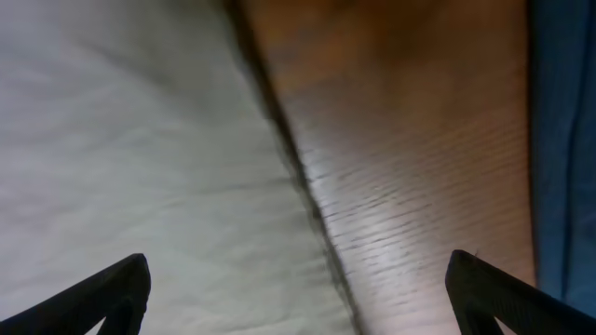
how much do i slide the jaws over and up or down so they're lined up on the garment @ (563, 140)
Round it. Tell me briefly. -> Adjust 0.11 m to the right and 0.03 m up.
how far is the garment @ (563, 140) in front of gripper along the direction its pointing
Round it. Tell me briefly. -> 0.05 m ahead.
